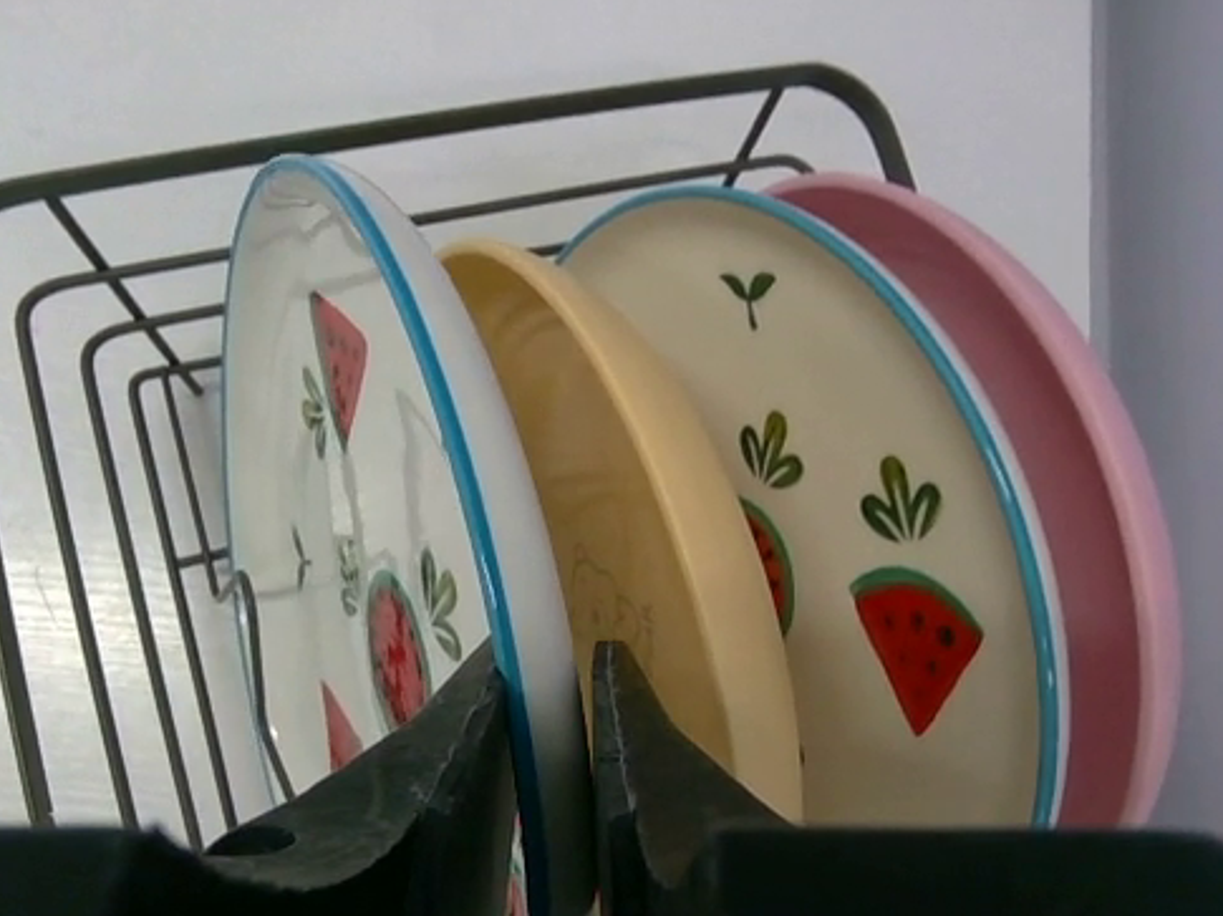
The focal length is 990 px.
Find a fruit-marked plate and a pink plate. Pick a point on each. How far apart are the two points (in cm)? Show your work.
Fruit-marked plate: at (861, 440), depth ≈ 20.6 cm
Pink plate: at (1072, 437), depth ≈ 17.5 cm
Gap across the image ≈ 3.0 cm
Depth gap = 20.6 − 17.5 = 3.1 cm
Straight-line distance = √(gap across the image² + depth gap²) = √(3.0² + 3.1²) = 4.3 cm
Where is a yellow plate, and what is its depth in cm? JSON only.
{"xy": [659, 566], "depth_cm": 16.1}
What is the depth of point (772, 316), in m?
0.221
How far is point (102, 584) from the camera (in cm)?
32.1
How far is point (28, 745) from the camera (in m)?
0.216
